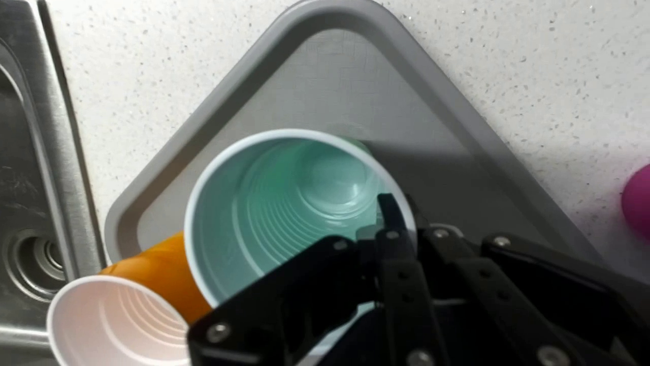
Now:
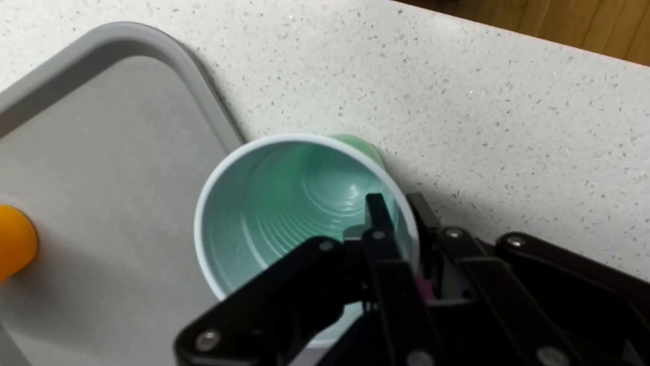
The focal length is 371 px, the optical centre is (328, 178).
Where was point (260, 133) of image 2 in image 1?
[462, 75]
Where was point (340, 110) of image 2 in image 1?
[550, 24]
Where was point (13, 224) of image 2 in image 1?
hidden
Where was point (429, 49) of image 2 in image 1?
out of view
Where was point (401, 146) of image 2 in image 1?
[629, 43]
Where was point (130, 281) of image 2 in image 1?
hidden
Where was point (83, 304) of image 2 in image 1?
hidden
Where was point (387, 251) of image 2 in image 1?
on the gripper
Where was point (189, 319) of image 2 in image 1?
hidden
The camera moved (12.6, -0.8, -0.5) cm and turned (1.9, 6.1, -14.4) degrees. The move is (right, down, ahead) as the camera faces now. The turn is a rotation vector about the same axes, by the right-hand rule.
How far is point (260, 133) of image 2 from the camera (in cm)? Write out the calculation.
Same point in image 1: (462, 75)
Lens distortion: small
Corrected for the turn = (462, 75) rotated by (-1.9, -6.1, 14.4) degrees = (437, 121)
Parallax in x = 437 - 260 = 177 px
Pixels from centre = 437 - 328 = 109 px
Depth = (focal length × move right - pixels from centre × move ahead) / parallax = (371 × 12.6 - 109 × (-0.5)) / 177 = (4674.6 - (-54.5)) / 177 = 4729.1 / 177 = 26.7 cm
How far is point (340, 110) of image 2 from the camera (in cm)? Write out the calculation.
Same point in image 1: (550, 24)
Lens distortion: small
Corrected for the turn = (550, 24) rotated by (-1.9, -6.1, 14.4) degrees = (525, 98)
Parallax in x = 525 - 340 = 185 px
Pixels from centre = 525 - 328 = 197 px
Depth = (focal length × move right - pixels from centre × move ahead) / parallax = (371 × 12.6 - 197 × (-0.5)) / 185 = (4674.6 - (-98.5)) / 185 = 4773.1 / 185 = 25.8 cm
